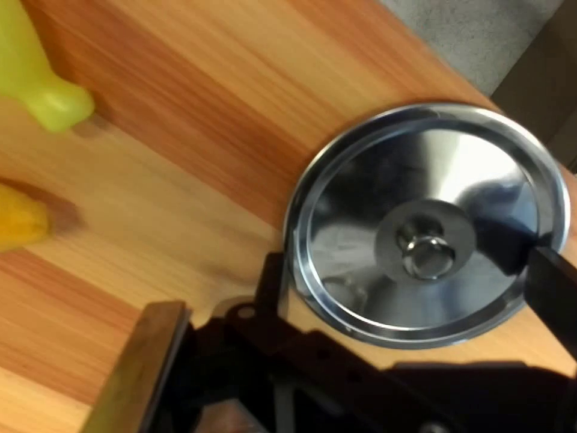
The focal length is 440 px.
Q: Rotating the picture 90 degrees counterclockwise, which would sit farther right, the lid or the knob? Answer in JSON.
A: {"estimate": "the knob"}
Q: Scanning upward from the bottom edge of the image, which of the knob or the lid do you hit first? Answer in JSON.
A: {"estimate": "the knob"}
